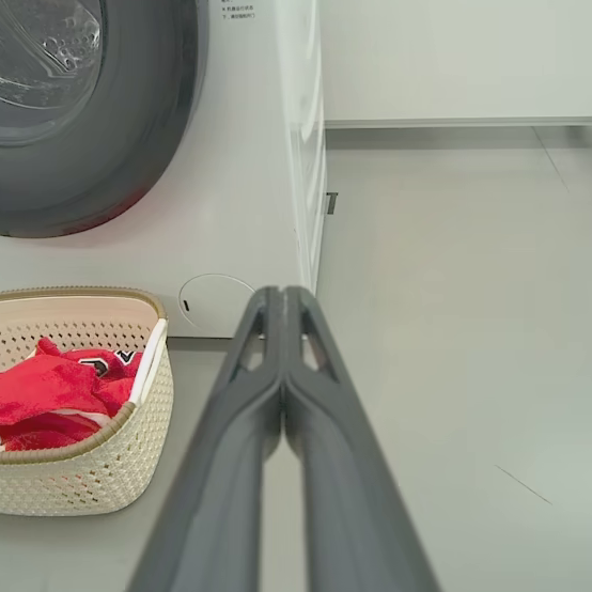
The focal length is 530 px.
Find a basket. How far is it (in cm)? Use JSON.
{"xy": [83, 478], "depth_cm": 46.5}
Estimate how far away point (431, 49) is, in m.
1.00
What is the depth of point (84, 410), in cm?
51.3
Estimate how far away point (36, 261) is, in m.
0.65
